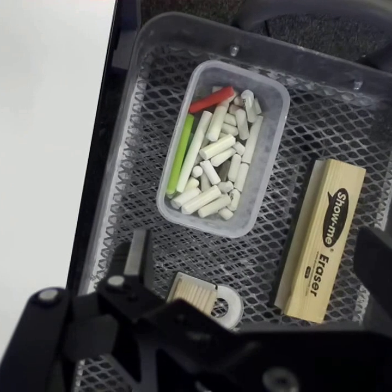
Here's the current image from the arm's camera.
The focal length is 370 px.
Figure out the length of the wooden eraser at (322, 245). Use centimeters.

15.1

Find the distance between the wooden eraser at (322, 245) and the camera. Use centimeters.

34.4

